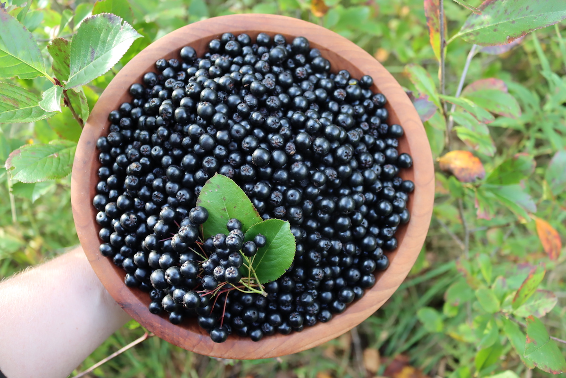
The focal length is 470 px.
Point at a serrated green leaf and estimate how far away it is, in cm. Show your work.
Pixel: (98, 47)
Edge pixels: (65, 87), (121, 19)
Size in the image = √((121 - 65)² + (87 - 19)²) = 88 px
Real size ≈ 5.5 cm
Depth = focal length × real size / size in the image = 470 × 5.5 / 88 = 29.4 cm
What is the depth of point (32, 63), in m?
0.29
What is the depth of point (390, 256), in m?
0.33
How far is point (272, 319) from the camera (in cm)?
30.7
